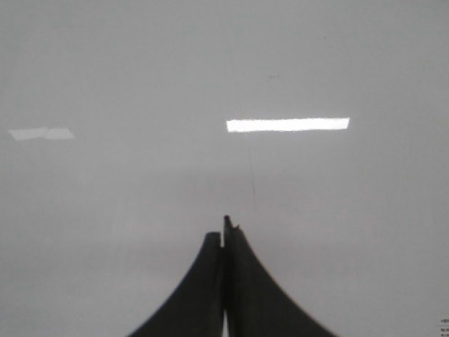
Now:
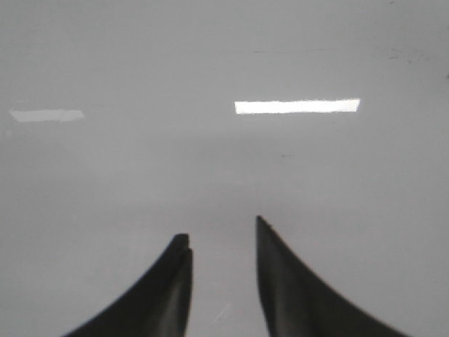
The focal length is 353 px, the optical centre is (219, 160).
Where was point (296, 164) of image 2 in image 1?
[283, 83]
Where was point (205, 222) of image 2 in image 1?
[182, 146]
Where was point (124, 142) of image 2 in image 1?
[93, 62]
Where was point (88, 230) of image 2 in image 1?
[50, 157]
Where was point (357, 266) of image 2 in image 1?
[353, 190]
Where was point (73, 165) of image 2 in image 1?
[35, 89]
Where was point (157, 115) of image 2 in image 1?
[131, 34]
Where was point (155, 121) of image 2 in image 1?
[128, 40]
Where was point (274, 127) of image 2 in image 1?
[259, 45]
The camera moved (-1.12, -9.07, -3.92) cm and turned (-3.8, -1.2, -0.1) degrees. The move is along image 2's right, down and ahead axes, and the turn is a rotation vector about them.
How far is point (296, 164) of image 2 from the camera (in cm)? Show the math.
In image 1: (283, 83)
Lens distortion: small
Without the rotation = (283, 83) rotated by (3.8, 1.2, 0.1) degrees = (292, 58)
Disparity in y = 58 - 164 = -106 px
Pixels from centre = 58 - 160 = -102 px
Depth = (focal length * move down - pixels from centre * move ahead) / disparity = (353 * (-9.07) - (-102) * (-3.92)) / (-106) = (-3201.71 - 399.84) / (-106) = -3601.55 / (-106) = 34.0 cm
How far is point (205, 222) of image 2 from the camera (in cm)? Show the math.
In image 1: (182, 146)
Lens distortion: small
Without the rotation = (182, 146) rotated by (3.8, 1.2, 0.1) degrees = (189, 122)
Disparity in y = 122 - 222 = -100 px
Pixels from centre = 122 - 160 = -38 px
Depth = (focal length * move down - pixels from centre * move ahead) / disparity = (353 * (-9.07) - (-38) * (-3.92)) / (-100) = (-3201.71 - 148.96) / (-100) = -3350.67 / (-100) = 33.5 cm
